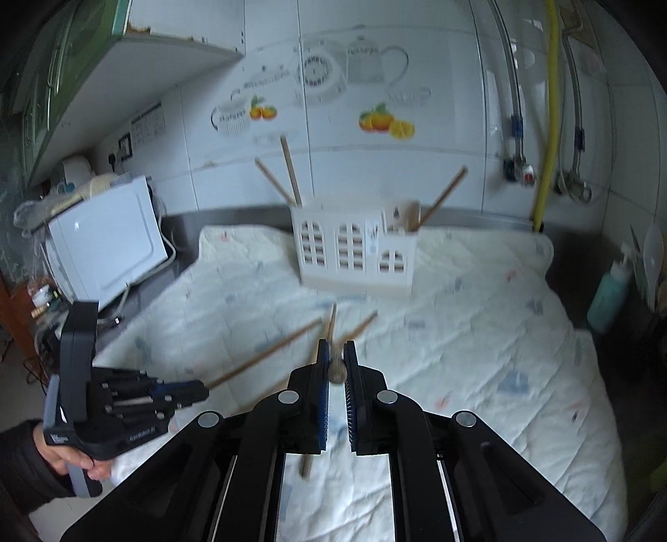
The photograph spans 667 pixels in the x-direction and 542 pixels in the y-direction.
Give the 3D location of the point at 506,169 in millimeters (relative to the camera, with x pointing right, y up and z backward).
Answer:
(311, 205, -349)

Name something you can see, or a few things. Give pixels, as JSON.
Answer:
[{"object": "teal bottle", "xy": [609, 296]}, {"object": "white microwave", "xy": [109, 250]}]

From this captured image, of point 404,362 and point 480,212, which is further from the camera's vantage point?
point 480,212

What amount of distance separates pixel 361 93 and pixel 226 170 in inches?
13.25

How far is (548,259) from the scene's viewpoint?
1.213 feet

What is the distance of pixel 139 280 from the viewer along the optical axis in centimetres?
52.5

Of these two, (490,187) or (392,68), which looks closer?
(392,68)

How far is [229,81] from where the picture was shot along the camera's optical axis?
1.279ft

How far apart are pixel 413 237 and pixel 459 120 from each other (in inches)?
9.52

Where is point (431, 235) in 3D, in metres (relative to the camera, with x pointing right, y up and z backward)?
(0.177, 0.086, -0.432)

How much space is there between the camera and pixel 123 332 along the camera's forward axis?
351mm

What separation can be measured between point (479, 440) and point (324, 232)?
0.34 metres

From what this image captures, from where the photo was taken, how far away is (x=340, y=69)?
342mm

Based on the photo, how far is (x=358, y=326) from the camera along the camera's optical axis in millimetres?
345

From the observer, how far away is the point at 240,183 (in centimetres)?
52.0

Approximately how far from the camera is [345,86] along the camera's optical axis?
0.36 m

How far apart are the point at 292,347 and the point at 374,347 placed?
0.10 meters
